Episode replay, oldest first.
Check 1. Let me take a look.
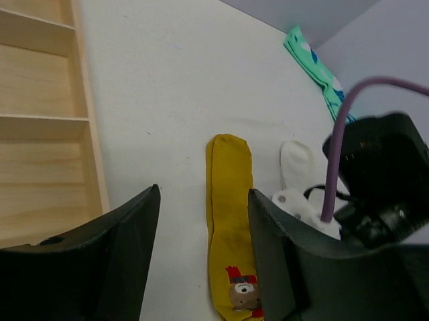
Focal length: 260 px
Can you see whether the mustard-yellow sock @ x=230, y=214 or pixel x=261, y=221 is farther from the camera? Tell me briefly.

My answer is the mustard-yellow sock @ x=230, y=214.

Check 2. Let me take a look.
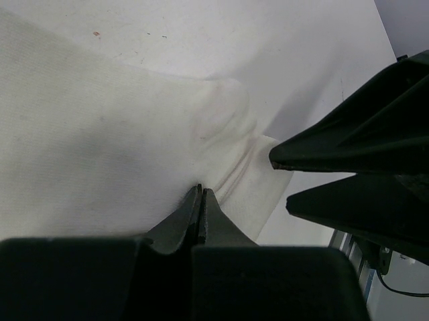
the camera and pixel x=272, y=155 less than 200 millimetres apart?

Yes

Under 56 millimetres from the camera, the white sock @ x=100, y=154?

No

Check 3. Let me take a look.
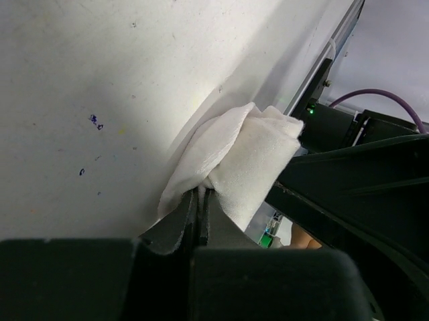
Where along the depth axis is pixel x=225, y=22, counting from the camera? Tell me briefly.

That's 112 millimetres.

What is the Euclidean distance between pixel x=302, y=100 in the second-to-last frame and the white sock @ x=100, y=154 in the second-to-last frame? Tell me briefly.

approx 186 millimetres

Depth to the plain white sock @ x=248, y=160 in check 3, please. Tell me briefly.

Depth: 140 millimetres.

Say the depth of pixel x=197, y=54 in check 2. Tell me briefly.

169 millimetres, roughly.

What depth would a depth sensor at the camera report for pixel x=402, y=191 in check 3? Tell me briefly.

The camera is 134 millimetres from pixel x=402, y=191 in check 3.

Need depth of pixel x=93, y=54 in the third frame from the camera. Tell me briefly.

It's roughly 66 millimetres from the lens.

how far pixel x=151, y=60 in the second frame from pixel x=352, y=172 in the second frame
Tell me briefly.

approx 119 millimetres

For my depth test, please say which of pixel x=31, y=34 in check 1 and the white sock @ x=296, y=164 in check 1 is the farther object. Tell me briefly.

The white sock @ x=296, y=164 in check 1 is more distant.

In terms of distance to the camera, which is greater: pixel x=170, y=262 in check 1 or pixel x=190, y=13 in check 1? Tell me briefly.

Pixel x=190, y=13 in check 1, by depth.

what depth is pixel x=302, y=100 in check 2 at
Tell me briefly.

Pixel x=302, y=100 in check 2 sits about 240 millimetres away.

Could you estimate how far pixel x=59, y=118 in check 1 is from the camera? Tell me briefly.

235 millimetres, roughly.

